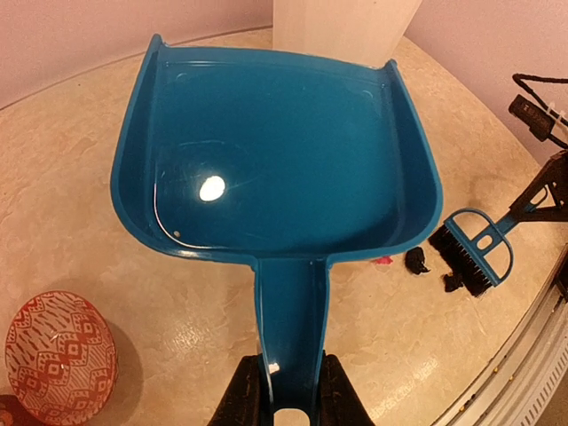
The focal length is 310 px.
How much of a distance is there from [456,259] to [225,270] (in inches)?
10.84

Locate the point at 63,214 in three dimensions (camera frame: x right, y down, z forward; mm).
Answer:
(-266, 1, 313)

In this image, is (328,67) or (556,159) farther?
(556,159)

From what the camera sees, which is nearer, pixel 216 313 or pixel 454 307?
pixel 216 313

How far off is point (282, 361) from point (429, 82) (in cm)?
68.1

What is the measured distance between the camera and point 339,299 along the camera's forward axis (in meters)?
0.316

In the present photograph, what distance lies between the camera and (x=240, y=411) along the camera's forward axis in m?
0.063

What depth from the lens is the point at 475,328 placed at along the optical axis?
31.6 centimetres

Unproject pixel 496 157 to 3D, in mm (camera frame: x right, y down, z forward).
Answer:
(403, -107, 498)

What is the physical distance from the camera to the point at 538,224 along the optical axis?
16.84 inches

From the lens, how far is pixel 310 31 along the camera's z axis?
33.4 centimetres

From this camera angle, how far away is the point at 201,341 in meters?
0.274

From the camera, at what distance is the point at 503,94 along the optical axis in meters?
0.596

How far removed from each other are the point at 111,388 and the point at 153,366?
0.063 metres

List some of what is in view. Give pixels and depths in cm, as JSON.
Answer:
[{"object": "red patterned ball", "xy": [58, 355], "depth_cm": 22.5}, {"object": "blue dustpan", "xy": [275, 151], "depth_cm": 12.0}]

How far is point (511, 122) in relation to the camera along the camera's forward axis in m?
0.599

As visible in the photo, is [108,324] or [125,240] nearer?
[108,324]

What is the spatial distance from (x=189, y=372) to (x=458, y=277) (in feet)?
1.058
